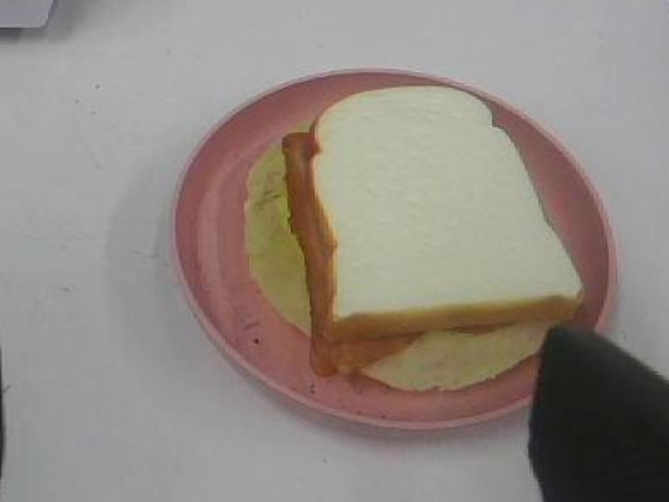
which one is more distant the sandwich located at (427, 227) or the spot at (595, 392)
Answer: sandwich located at (427, 227)
what depth is the spot at (337, 380) at
Use millimeters. Just the number.
Answer: 389
How far is the sandwich located at (427, 227) located from the spot at (291, 169)? Use millimeters. Just the number.
Answer: 73
